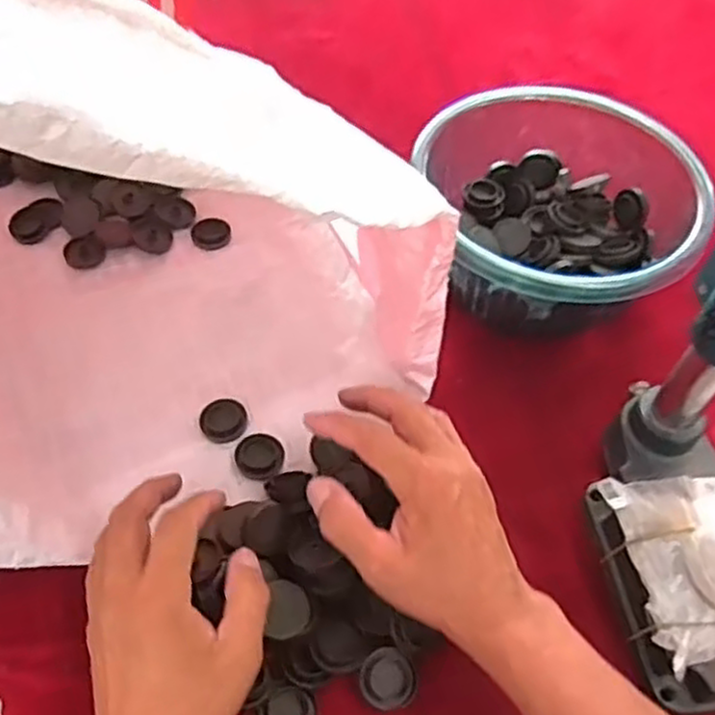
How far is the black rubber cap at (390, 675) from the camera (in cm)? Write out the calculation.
Endpoints: (387, 646), (387, 711)
Physical size ≈ 3.7 cm
Size in pixels = 711 - 646 = 65 px
Focal length ≈ 750 px
Depth = focal length * physical size / size in pixels = 750 * 3.7 / 65 = 42.7 cm
